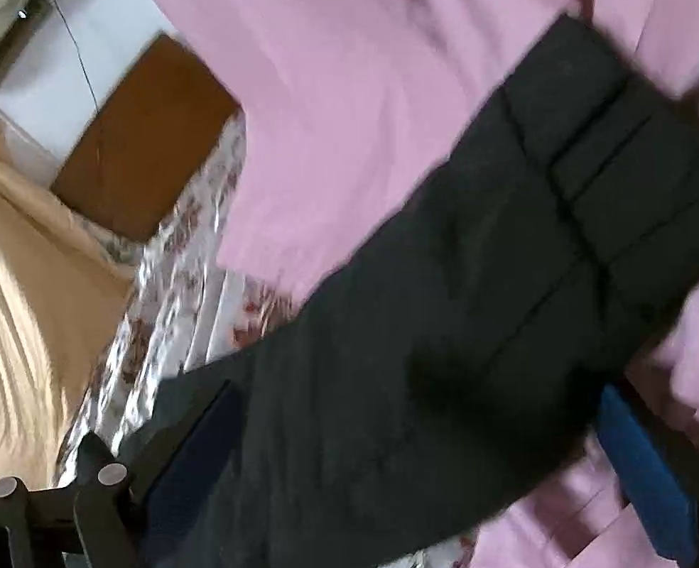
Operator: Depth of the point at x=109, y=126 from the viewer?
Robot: Seen from the camera, the point at x=109, y=126 lies at a depth of 1.307m.
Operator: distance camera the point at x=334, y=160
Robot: Along the camera's viewing axis, the point at x=334, y=160 is 0.376m out.
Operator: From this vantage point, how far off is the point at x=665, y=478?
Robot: The point at x=665, y=478 lies at roughly 0.062m from the camera.
